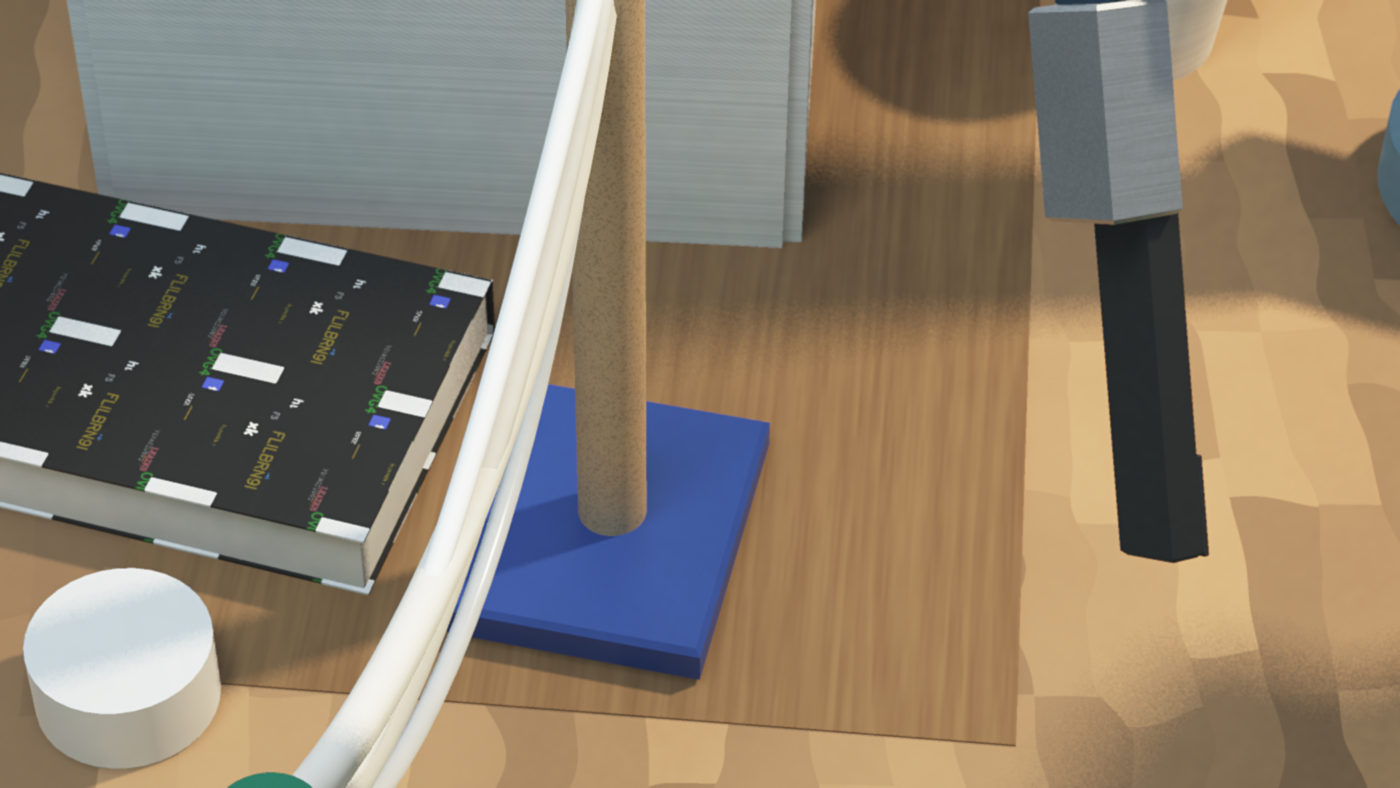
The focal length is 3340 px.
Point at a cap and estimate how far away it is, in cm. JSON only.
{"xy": [122, 668], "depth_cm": 104.3}
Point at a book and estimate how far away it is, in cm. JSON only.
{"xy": [223, 381], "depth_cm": 113.1}
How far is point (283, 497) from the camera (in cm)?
109.5
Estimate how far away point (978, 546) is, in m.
1.12
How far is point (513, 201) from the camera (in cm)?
120.9
